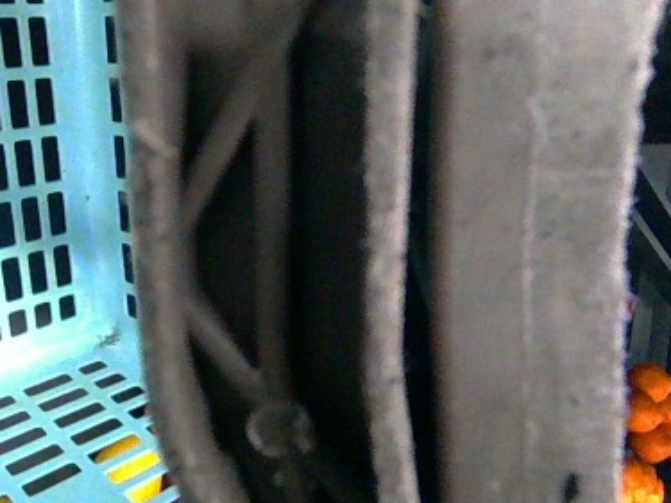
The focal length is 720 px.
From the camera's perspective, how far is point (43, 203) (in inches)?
13.28

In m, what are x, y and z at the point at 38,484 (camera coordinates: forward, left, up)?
(0.276, 0.120, -0.094)

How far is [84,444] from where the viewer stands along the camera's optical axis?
11.78 inches

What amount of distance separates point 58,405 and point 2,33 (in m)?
0.172

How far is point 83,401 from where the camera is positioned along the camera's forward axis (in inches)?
12.90

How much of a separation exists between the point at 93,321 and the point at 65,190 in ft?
0.239

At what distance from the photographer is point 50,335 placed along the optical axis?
13.99 inches

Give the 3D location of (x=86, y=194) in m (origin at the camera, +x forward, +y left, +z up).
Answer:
(0.353, 0.127, 0.029)

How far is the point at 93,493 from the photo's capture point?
0.273 meters

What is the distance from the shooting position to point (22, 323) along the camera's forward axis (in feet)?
1.127

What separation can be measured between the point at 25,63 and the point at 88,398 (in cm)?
15.9

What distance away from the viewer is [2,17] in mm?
303

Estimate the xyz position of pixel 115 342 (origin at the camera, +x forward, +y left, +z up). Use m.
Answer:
(0.373, 0.118, -0.049)

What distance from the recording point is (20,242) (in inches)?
13.14

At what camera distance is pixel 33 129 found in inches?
12.77
